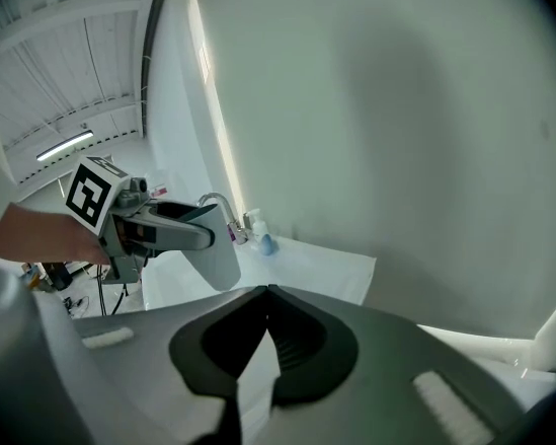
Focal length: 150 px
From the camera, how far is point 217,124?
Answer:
0.740 m
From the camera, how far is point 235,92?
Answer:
0.574 m
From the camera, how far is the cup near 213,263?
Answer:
0.187 m
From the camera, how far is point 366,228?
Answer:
0.477 m
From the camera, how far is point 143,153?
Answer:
3.254 m
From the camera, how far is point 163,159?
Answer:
1.853 m
